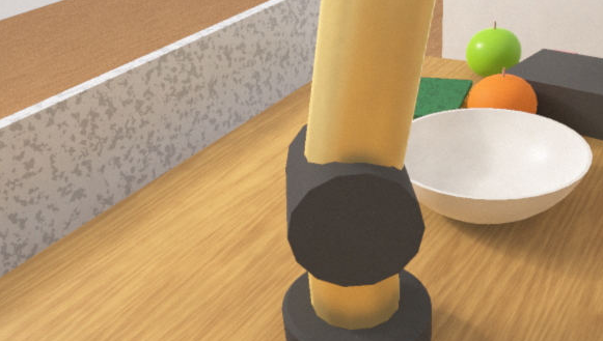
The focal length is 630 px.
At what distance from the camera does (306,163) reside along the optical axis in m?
0.379

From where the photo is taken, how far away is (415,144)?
25.10 inches

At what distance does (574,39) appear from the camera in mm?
1167

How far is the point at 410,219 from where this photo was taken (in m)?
0.362

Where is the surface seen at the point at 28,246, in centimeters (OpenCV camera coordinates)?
(-28.6, 7.9, 65.4)

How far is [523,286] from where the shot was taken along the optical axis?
0.493 metres

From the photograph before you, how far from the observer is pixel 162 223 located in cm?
61.5

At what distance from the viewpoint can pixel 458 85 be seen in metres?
0.749

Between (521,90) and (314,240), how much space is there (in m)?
0.397

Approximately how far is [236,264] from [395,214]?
0.735 feet

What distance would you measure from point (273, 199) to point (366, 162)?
0.288 meters

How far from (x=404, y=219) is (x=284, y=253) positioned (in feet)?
0.694

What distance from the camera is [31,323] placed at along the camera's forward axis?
1.644ft

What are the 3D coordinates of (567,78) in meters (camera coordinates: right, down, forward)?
(0.289, -0.101, 0.705)
